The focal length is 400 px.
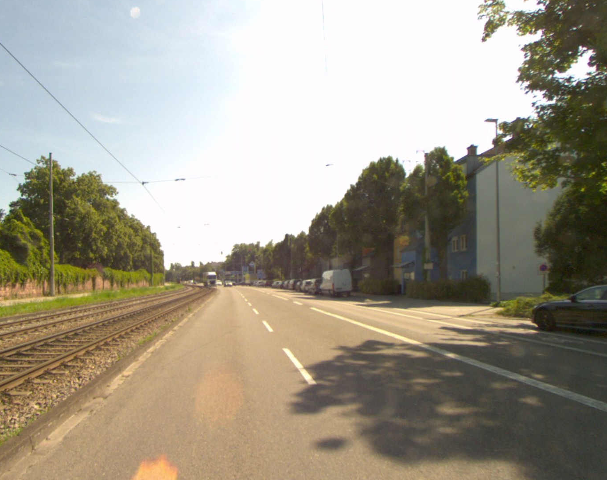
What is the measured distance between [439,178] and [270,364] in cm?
2599

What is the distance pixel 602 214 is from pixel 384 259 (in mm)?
27276

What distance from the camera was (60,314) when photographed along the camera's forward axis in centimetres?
1764

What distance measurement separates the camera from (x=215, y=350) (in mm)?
8969

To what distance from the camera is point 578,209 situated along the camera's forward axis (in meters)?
21.2

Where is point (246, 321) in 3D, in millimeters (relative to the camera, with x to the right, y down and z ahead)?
(-2312, 3180, 15286)

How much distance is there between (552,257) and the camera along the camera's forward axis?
889 inches

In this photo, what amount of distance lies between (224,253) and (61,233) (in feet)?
75.3

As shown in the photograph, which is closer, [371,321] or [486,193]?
[371,321]

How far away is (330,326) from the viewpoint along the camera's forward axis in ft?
44.9

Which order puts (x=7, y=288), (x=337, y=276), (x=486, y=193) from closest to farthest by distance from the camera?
(x=7, y=288) < (x=486, y=193) < (x=337, y=276)

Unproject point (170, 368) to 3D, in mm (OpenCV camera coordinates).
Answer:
(-2513, 2411, 7048)

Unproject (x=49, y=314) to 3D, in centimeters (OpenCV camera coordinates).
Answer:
(-1172, 338, 1658)

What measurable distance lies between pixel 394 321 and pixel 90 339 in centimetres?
1088

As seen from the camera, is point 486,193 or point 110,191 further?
point 110,191

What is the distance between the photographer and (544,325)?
1379cm

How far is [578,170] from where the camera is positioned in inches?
617

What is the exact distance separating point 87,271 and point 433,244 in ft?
108

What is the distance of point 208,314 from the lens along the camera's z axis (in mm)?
18253

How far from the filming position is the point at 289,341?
34.6 ft

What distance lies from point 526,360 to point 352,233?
113 ft

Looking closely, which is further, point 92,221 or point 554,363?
point 92,221

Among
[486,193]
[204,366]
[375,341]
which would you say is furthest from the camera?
[486,193]
